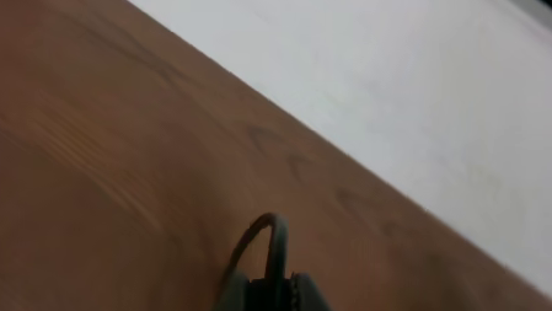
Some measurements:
Input: how about the white strip at (429, 95), is it farther than 100 centimetres from the camera
(Y/N)
Output: N
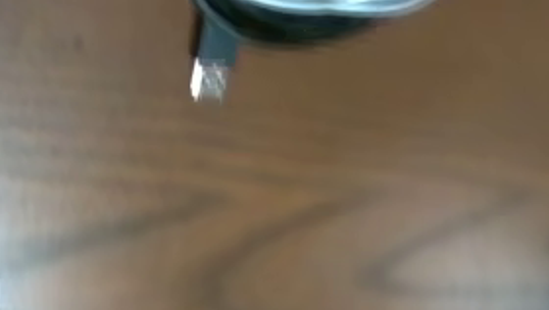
Input: how about the point at (418, 199), is it farther than 20 centimetres from the camera
(Y/N)
Output: Y
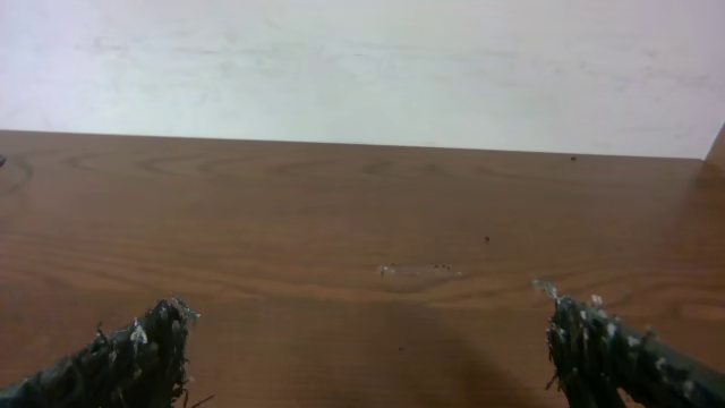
Input: how about the point at (468, 381), is it farther than 20 centimetres from the camera
(Y/N)
Output: Y
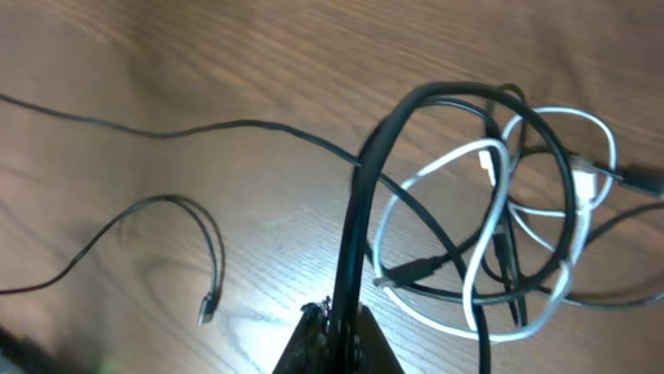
Input: how about the small plug at (205, 309), is it farther than 29 centimetres from the camera
(Y/N)
Output: Y
